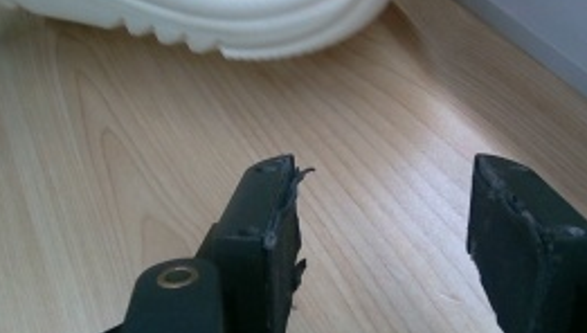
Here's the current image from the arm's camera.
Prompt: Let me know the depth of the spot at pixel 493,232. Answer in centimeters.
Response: Close to 8.7 cm.

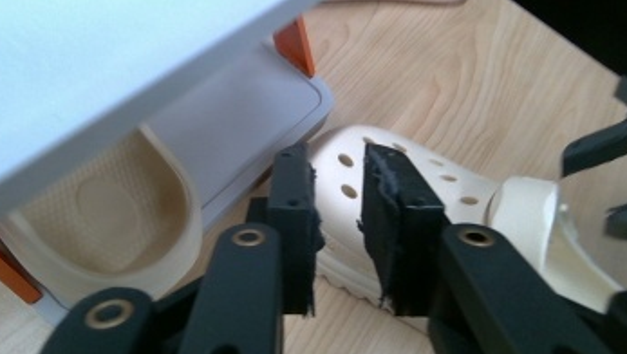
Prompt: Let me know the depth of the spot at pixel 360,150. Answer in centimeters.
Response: Close to 23.2 cm.

